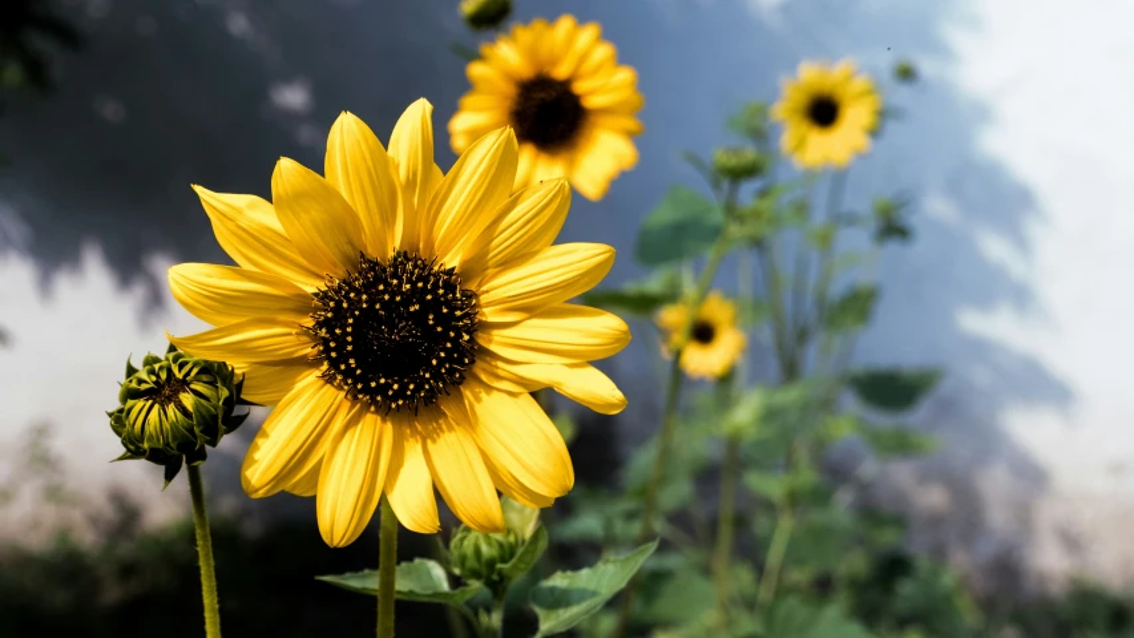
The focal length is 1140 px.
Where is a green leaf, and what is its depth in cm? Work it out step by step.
Position in the image: (408, 582)
Edge pixels: (315, 577), (481, 588)
Span in pixels = √((481 − 315)² + (588 − 577)²) = 166 px
Physical span ≈ 3.5 cm
Distance = focal length × physical span / span in pixels = 1140 × 3.5 / 166 = 24.0 cm
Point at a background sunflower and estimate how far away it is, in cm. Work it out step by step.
Position in the image: (555, 104)
Edge pixels: (475, 60), (637, 150)
Span in pixels = √((637 − 475)² + (150 − 60)²) = 185 px
Physical span ≈ 6.3 cm
Distance = focal length × physical span / span in pixels = 1140 × 6.3 / 185 = 38.8 cm
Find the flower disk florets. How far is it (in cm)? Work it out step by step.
Position in the image: (396, 331)
Edge pixels: (315, 335), (475, 327)
Span in pixels = √((475 − 315)² + (335 − 327)²) = 160 px
Physical span ≈ 3.4 cm
Distance = focal length × physical span / span in pixels = 1140 × 3.4 / 160 = 24.2 cm
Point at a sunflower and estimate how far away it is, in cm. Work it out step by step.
Position in the image: (404, 327)
Edge pixels: (197, 188), (572, 471)
Span in pixels = √((572 − 197)² + (471 − 188)²) = 470 px
Physical span ≈ 9.6 cm
Distance = focal length × physical span / span in pixels = 1140 × 9.6 / 470 = 23.3 cm
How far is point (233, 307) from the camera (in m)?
0.227
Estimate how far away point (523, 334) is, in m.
0.240
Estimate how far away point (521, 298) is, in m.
0.237
